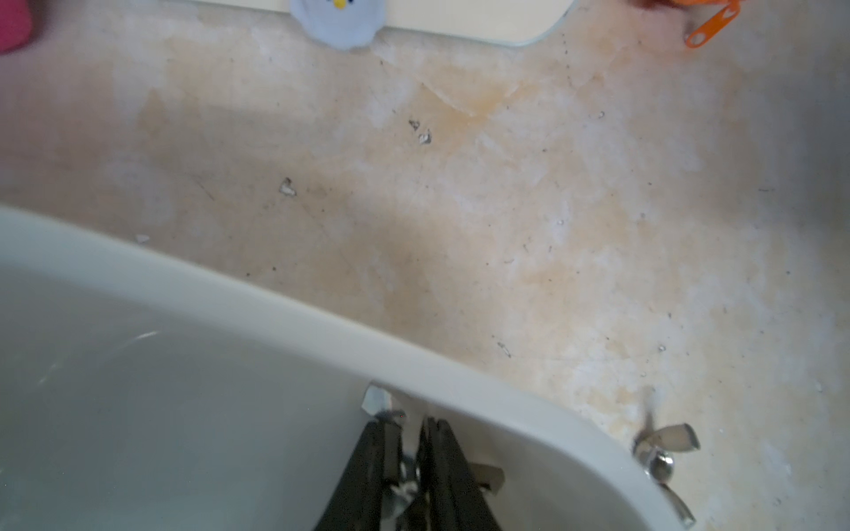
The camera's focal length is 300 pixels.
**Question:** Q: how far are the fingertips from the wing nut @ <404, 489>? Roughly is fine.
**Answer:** Around 0.02 meters.

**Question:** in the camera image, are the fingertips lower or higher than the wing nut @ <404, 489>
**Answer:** Higher.

